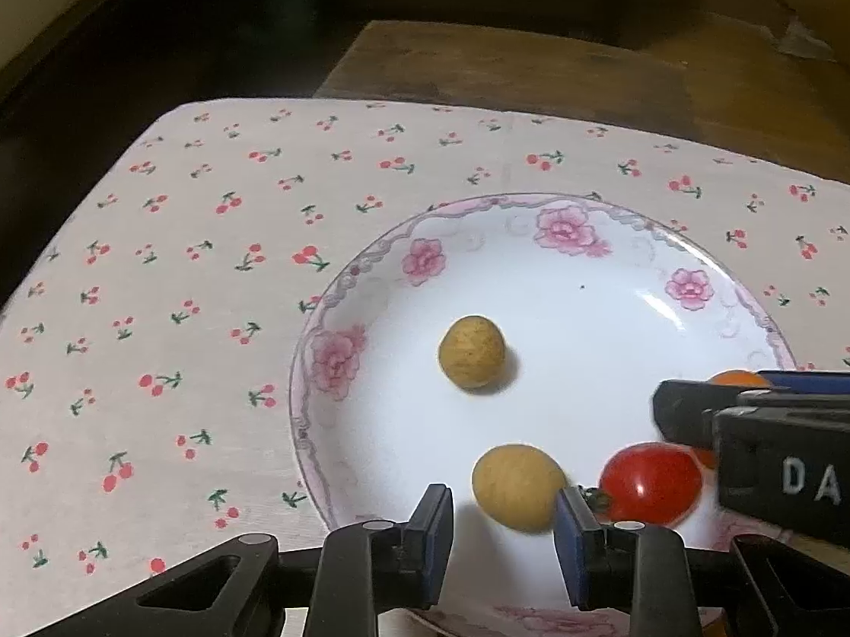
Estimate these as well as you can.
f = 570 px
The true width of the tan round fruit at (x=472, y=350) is 1.0 inches.
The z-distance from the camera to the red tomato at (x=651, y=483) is 6.8 inches.
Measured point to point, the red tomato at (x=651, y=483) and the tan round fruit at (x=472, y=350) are 3.0 inches apart.
